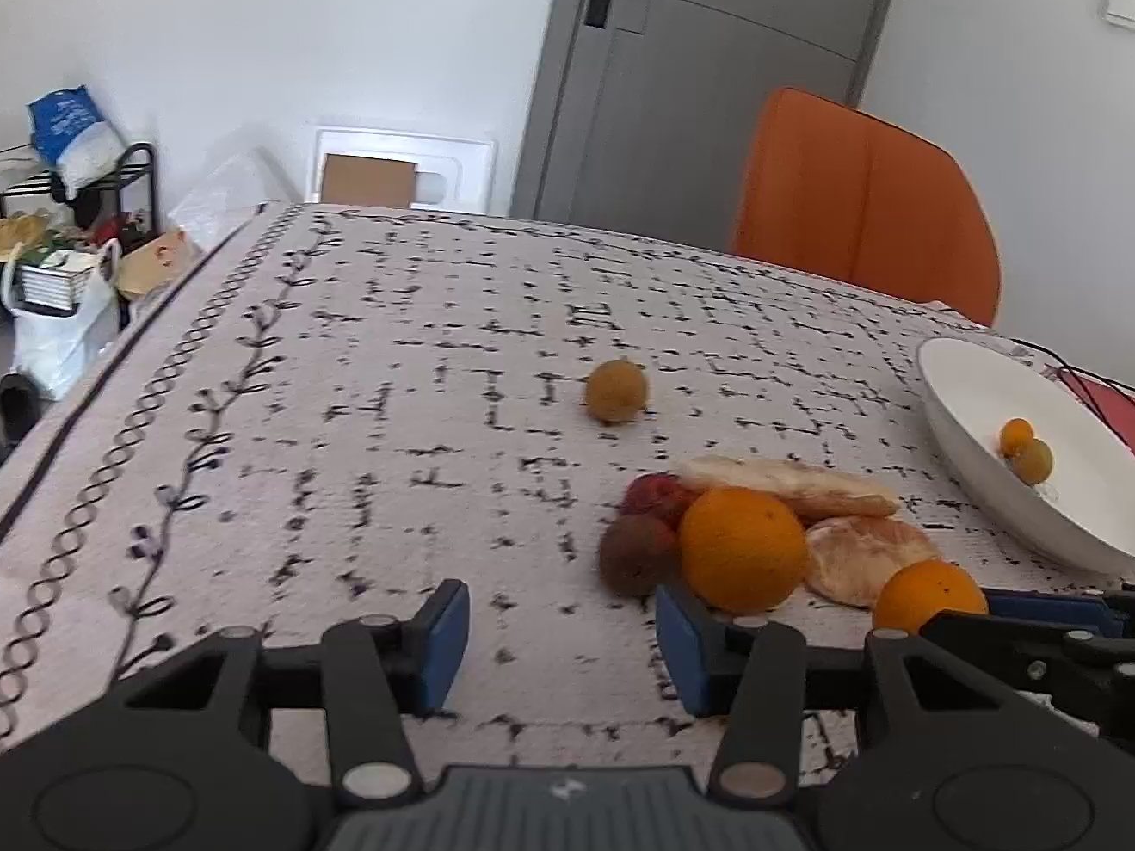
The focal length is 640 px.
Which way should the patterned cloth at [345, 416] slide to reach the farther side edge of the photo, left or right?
Right.
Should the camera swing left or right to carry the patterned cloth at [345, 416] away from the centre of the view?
Right.
